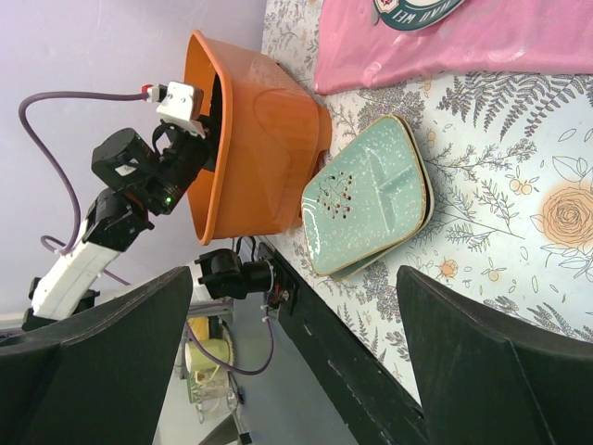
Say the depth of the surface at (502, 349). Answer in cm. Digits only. 7.1
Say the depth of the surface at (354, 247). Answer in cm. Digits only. 43.8
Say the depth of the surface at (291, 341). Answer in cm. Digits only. 67.7
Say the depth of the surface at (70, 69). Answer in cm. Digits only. 72.9
